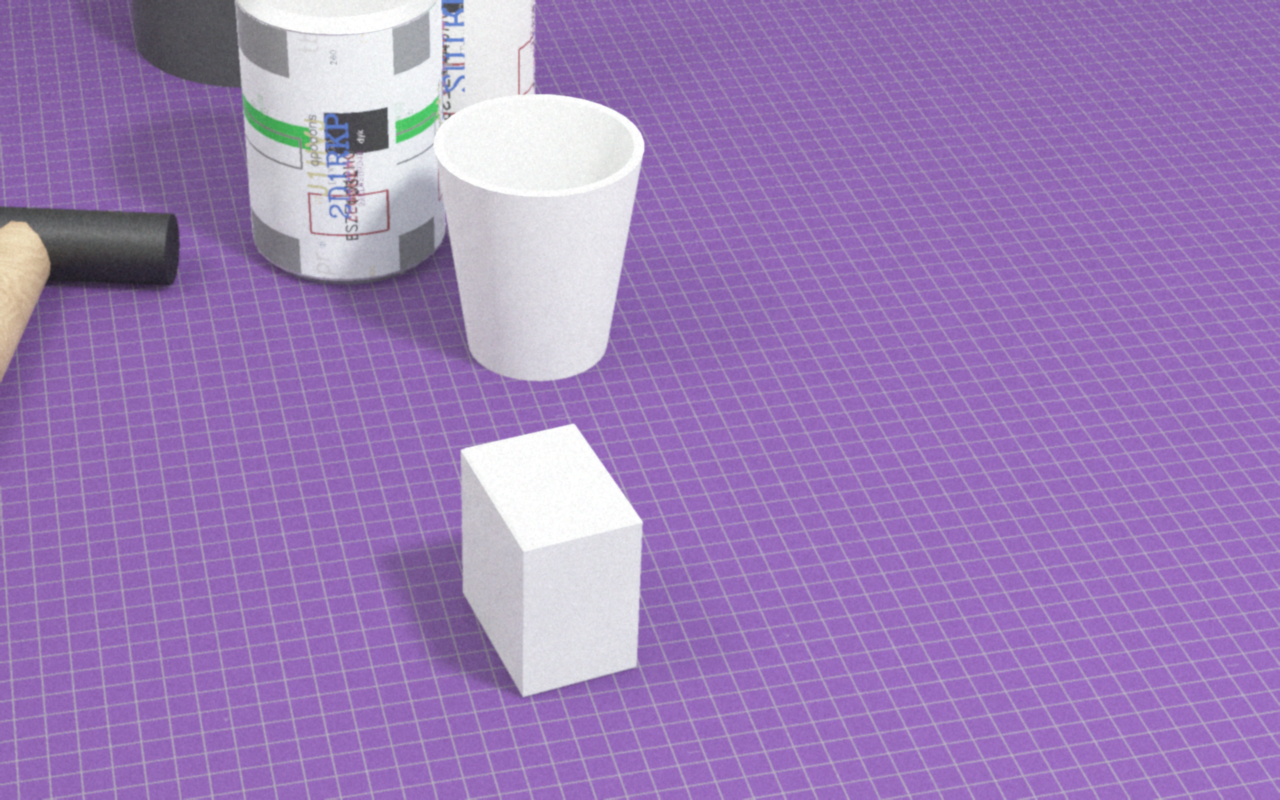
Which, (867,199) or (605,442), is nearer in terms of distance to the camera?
(605,442)

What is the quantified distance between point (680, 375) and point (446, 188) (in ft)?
0.361

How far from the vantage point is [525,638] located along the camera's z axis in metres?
0.677

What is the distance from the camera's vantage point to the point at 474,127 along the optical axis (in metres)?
0.822

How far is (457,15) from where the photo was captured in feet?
3.002

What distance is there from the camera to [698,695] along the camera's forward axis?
0.694 m

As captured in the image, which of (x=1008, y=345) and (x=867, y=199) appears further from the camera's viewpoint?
(x=867, y=199)

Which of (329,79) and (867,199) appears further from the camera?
(867,199)

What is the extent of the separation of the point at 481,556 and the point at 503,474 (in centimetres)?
3.0

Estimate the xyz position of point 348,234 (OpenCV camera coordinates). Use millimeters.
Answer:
(-108, -61, 859)

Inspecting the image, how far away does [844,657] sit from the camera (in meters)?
0.711

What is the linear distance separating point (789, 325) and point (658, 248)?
0.071m

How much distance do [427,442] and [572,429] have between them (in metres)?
0.103

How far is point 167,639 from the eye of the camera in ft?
2.321

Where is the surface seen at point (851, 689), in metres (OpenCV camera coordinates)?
(0.064, 0.087, 0.699)

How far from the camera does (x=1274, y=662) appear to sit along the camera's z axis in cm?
71.5

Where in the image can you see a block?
[550, 558]

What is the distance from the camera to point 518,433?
0.801 meters
